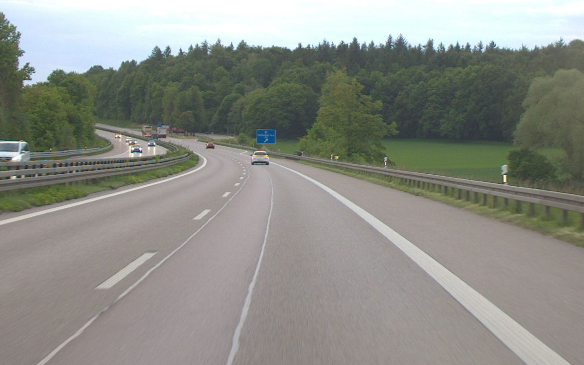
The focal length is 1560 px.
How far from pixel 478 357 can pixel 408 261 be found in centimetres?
952

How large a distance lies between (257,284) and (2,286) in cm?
278

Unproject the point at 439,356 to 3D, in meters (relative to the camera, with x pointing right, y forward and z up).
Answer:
(1.09, 11.48, -1.27)

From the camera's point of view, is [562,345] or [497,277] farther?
[497,277]

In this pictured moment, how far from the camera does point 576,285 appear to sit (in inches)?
694

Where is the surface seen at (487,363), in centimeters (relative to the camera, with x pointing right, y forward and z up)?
(140, 1115, -129)

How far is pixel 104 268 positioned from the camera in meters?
19.3

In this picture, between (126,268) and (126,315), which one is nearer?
(126,315)

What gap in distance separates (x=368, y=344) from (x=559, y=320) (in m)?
2.59

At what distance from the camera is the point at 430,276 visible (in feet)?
60.7

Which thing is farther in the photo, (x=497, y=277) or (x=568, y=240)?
(x=568, y=240)

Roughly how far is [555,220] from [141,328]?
63.6 ft

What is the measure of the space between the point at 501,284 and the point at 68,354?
729 centimetres

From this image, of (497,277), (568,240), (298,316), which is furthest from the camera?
(568,240)

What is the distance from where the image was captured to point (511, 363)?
11088mm

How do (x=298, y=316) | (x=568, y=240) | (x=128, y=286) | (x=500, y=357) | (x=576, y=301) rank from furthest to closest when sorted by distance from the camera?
(x=568, y=240) > (x=128, y=286) > (x=576, y=301) > (x=298, y=316) > (x=500, y=357)

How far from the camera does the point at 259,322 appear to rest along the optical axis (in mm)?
13609

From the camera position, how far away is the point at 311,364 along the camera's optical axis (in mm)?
10973

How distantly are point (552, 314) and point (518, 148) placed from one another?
24816 mm

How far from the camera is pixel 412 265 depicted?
20.2 metres

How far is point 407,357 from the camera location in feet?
37.2

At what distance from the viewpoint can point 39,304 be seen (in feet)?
48.8

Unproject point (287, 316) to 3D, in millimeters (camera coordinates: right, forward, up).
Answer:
(-40, 14044, -1197)
